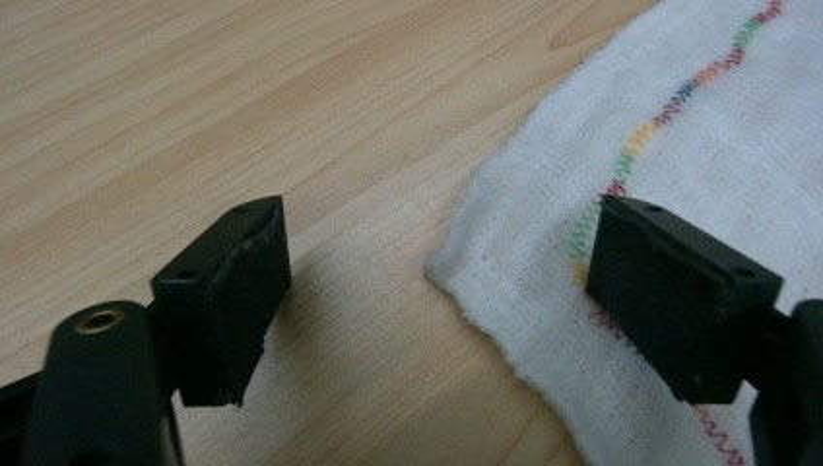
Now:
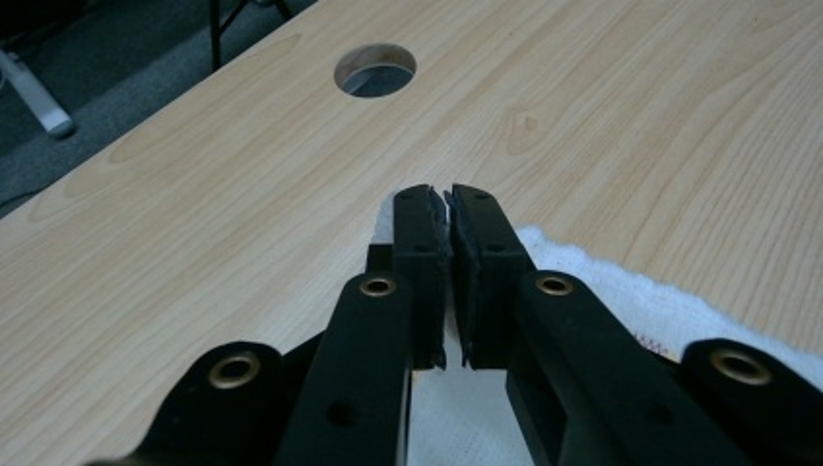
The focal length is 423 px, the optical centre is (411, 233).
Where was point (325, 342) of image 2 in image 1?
on the gripper
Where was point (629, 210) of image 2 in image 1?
out of view
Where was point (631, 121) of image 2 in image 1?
out of view
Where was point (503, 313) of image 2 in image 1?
on the gripper
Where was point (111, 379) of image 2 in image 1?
[252, 53]
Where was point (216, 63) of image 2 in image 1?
out of view
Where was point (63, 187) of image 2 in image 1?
out of view
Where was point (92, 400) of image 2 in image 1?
[229, 69]
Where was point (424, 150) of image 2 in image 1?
out of view
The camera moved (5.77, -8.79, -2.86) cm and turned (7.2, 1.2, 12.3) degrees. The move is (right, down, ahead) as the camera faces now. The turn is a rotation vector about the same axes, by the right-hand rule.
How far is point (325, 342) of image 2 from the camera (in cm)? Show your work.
Same point in image 1: it moves with the camera, so can't triangulate
Depth ≈ 6.3 cm
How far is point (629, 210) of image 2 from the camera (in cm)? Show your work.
Same point in image 1: out of view, so can't triangulate
Depth ≈ 18.9 cm
